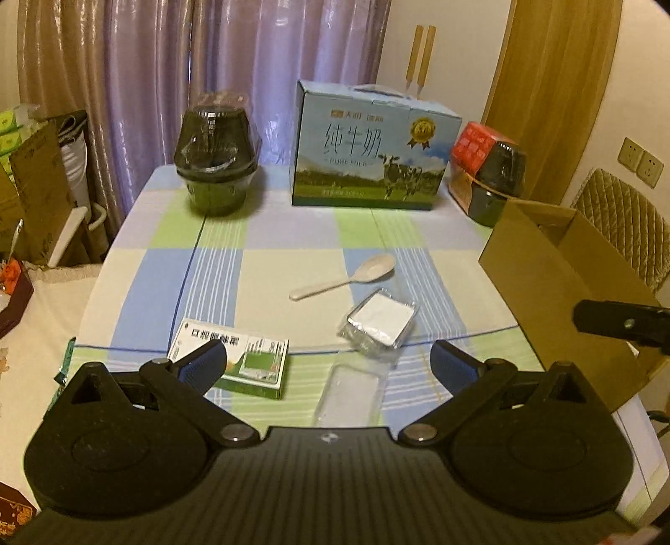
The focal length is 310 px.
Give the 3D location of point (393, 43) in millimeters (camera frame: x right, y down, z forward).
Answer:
(258, -900, 1009)

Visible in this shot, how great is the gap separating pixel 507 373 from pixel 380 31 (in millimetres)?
1466

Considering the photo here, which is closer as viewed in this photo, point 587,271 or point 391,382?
point 391,382

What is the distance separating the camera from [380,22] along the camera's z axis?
3.426 ft

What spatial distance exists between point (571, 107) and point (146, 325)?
1.13m

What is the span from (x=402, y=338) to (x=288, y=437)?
28.5 cm

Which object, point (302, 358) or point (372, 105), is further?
point (372, 105)

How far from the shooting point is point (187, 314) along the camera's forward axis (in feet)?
1.10

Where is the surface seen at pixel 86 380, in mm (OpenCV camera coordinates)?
(-72, 33, 67)

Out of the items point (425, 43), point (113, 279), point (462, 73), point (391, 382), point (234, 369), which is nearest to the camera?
point (234, 369)

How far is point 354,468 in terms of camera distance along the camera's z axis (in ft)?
0.16

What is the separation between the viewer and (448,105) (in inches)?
30.39

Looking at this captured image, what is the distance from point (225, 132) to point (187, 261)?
0.600ft

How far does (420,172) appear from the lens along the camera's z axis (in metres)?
0.52

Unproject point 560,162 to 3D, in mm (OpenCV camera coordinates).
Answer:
(756, -341, 775)

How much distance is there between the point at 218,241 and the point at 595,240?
2.113ft

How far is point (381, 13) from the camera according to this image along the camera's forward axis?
1.02 m

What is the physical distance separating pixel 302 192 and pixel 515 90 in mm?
608

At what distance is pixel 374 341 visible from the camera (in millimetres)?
322

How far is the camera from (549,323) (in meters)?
0.33

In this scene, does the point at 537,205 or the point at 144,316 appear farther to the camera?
the point at 537,205

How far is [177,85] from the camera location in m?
1.05

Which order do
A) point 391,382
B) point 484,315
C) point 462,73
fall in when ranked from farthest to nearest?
point 462,73
point 484,315
point 391,382
